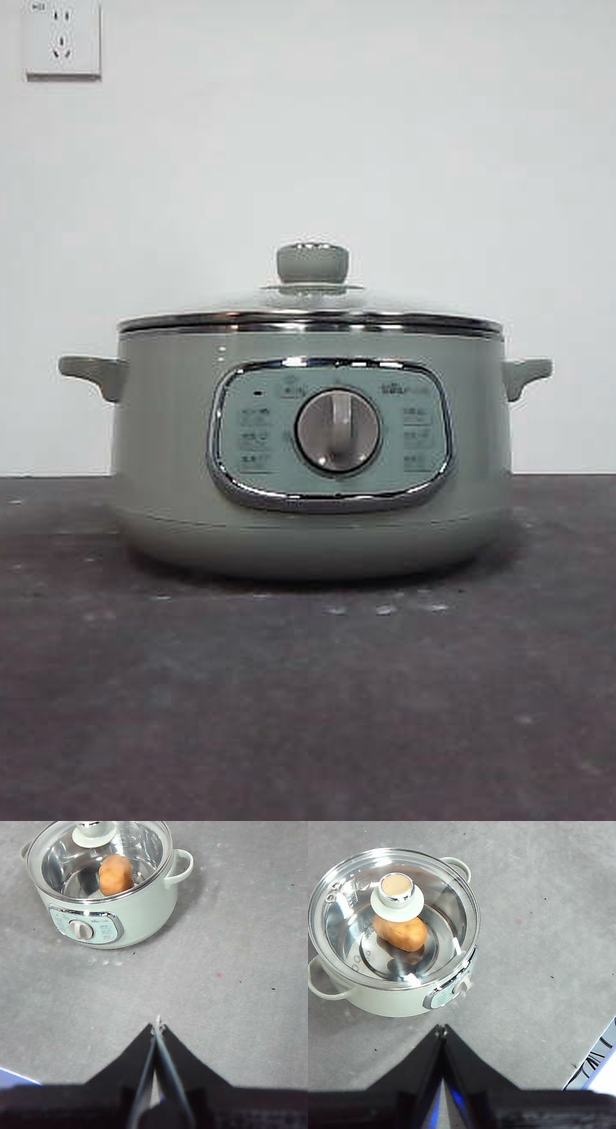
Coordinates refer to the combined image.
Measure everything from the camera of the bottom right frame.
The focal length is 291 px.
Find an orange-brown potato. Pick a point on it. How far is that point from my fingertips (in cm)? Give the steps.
Where the fingertips would meet: pixel (441, 1034), depth ≈ 13.3 cm
Orange-brown potato: pixel (400, 931), depth ≈ 45.1 cm
Ahead = object depth − fingertip depth = 45.1 − 13.3 = 31.8 cm
Right of the fingertips ≈ -6.3 cm
Down from the fingertips ≈ -9.6 cm
Distance = √(ahead² + right² + down²) = √(31.8² + (-6.3)² + (-9.6)²) = 33.8 cm
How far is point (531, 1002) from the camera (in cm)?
52.9
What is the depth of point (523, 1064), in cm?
48.1
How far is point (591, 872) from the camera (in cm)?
67.4
